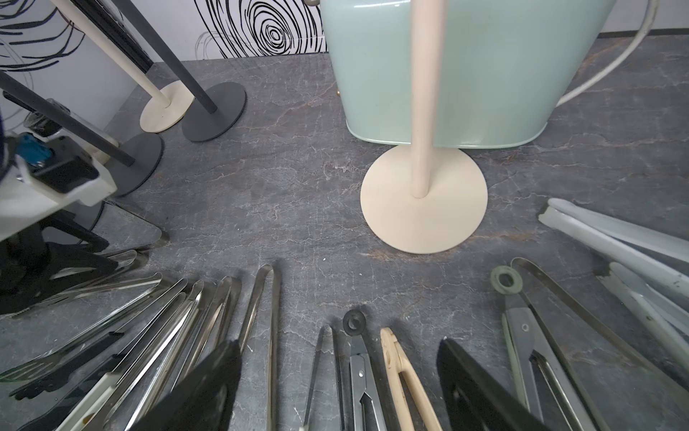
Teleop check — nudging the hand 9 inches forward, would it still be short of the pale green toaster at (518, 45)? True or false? False.
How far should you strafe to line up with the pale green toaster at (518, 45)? Right: 0.133 meters.
